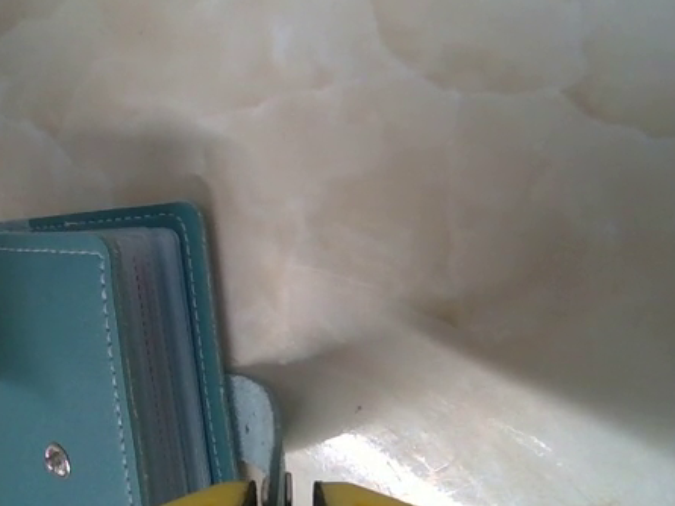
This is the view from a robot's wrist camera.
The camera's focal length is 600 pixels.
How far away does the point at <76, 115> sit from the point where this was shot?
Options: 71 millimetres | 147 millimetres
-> 147 millimetres
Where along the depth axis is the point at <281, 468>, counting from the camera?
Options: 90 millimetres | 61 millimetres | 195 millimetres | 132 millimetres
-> 132 millimetres
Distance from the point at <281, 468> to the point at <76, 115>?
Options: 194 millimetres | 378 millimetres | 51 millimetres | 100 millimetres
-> 100 millimetres
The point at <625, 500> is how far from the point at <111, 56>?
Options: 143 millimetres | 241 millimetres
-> 143 millimetres
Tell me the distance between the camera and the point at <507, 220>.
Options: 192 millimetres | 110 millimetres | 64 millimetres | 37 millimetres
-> 110 millimetres
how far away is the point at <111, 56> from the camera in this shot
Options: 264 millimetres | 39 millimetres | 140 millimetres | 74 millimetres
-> 140 millimetres
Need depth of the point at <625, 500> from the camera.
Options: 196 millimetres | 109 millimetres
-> 109 millimetres
